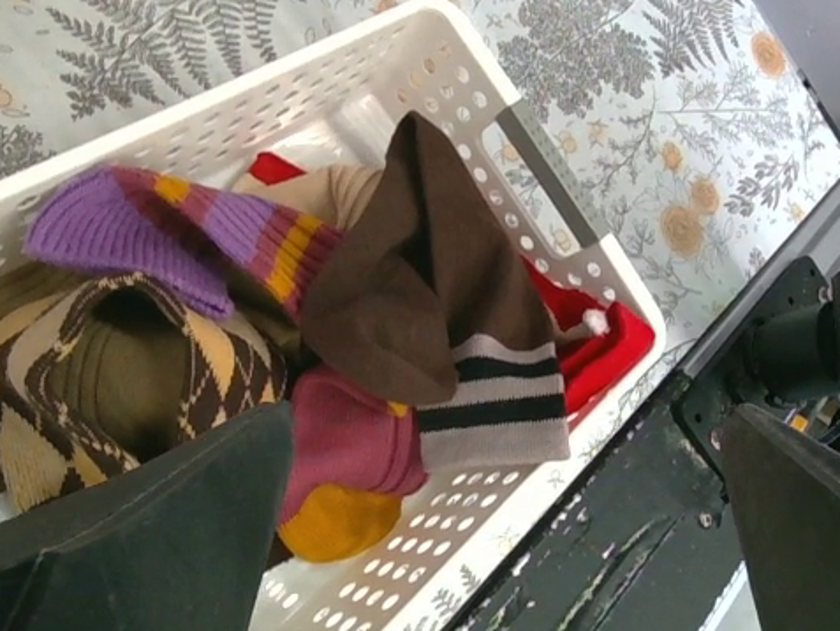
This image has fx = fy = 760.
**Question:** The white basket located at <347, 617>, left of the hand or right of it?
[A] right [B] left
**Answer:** B

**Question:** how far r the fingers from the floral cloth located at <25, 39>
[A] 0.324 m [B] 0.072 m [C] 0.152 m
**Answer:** A

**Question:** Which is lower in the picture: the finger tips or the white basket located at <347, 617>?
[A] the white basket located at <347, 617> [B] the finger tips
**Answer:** A

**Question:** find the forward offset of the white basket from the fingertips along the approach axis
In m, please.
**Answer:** 0.025 m

